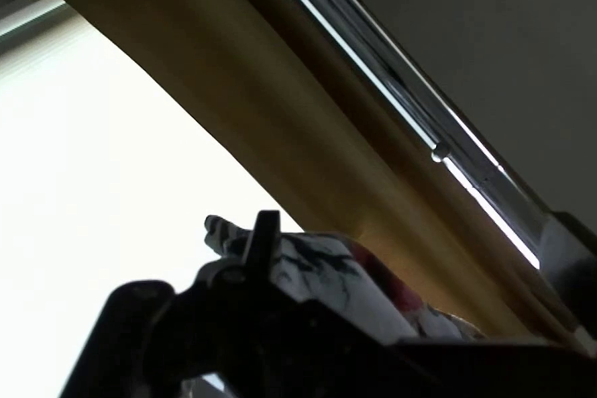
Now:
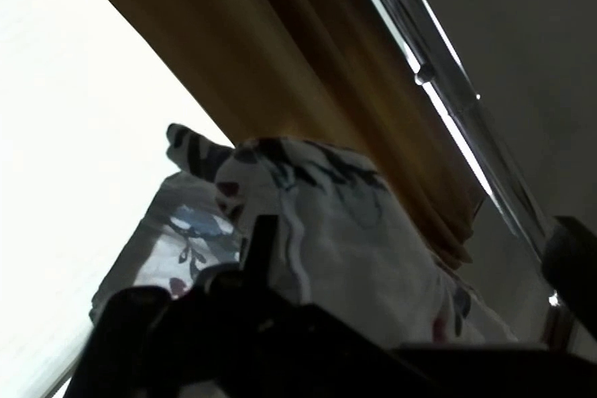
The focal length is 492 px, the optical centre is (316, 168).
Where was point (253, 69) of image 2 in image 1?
[326, 167]
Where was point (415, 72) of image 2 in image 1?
[432, 150]
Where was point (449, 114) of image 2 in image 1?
[473, 186]
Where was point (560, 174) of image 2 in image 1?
out of view
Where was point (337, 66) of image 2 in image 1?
[407, 155]
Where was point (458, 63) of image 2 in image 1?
[472, 137]
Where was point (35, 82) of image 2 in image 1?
[137, 199]
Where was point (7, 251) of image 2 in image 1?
hidden
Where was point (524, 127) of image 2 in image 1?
out of view
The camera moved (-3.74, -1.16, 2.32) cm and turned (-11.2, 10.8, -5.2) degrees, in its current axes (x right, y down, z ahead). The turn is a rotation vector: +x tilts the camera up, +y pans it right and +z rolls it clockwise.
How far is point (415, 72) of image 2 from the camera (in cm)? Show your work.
Same point in image 1: (432, 150)
Lens distortion: small
With the camera's turn undone = (432, 150) rotated by (11.2, -10.8, 5.2) degrees = (344, 60)
Disparity in x = 344 - 415 = -71 px
Pixels from centre = 344 - 316 = 28 px
Depth = (focal length * move right - pixels from centre * move ahead) / disparity = (492 * (-3.74) - 28 * 2.32) / (-71) = (-1840.08 - 64.96) / (-71) = -1905.04 / (-71) = 26.8 cm
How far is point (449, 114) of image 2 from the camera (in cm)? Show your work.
Same point in image 1: (473, 186)
Lens distortion: small
With the camera's turn undone = (473, 186) rotated by (11.2, -10.8, 5.2) degrees = (378, 100)
Disparity in x = 378 - 449 = -71 px
Pixels from centre = 378 - 316 = 62 px
Depth = (focal length * move right - pixels from centre * move ahead) / disparity = (492 * (-3.74) - 62 * 2.32) / (-71) = (-1840.08 - 143.84) / (-71) = -1983.92 / (-71) = 27.9 cm
